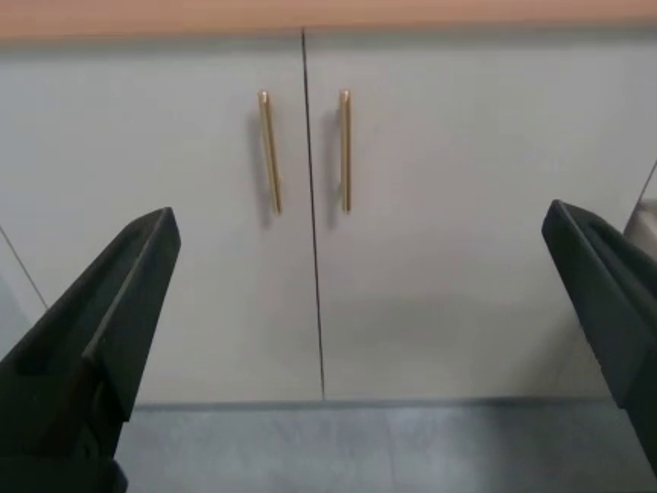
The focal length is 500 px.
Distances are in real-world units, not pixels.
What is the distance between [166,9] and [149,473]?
78.9 cm

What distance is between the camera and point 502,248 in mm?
642

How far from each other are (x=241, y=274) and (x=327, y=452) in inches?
17.61

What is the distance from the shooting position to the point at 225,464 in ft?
2.957

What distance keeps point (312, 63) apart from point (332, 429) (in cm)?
70.9

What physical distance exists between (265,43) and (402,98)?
143 mm

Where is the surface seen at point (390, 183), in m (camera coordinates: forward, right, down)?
(0.564, 0.069, -0.072)

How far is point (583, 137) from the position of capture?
0.534 metres

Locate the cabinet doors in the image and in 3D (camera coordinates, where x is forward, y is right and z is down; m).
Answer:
(481, 206), at (0.593, 0.182, -0.048)

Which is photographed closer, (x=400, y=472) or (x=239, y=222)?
(x=239, y=222)

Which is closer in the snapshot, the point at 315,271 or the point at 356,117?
the point at 356,117

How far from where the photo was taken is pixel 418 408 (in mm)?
976

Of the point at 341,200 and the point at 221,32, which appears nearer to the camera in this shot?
the point at 221,32

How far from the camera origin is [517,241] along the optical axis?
635 millimetres

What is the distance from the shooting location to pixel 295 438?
3.063 feet

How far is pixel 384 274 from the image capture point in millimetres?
665

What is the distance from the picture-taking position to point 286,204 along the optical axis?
578mm

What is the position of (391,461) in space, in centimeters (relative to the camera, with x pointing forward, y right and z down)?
(90.6, 11.4, 39.3)
